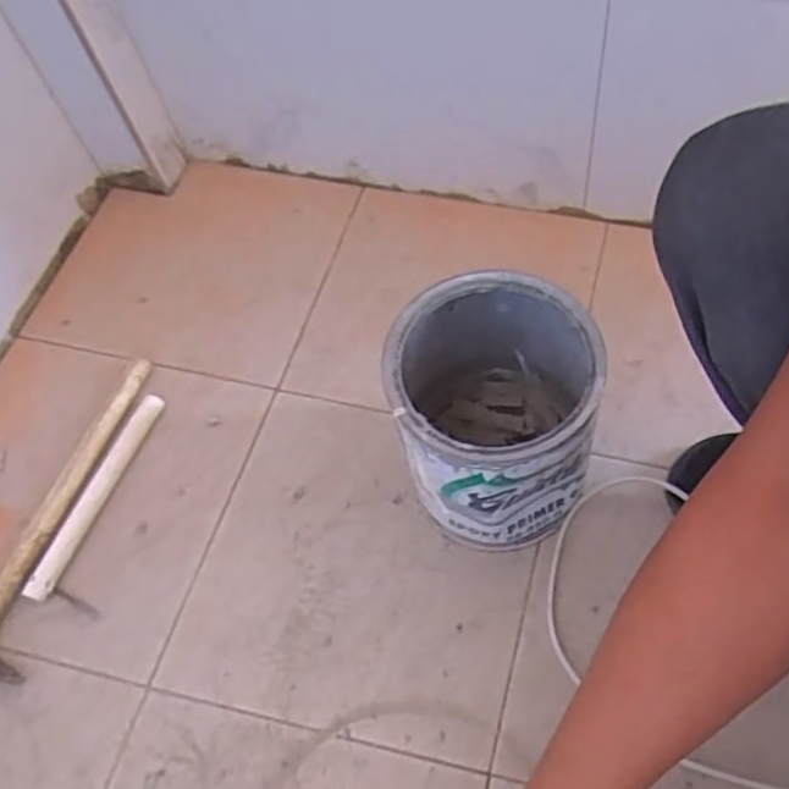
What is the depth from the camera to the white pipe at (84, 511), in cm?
71.9
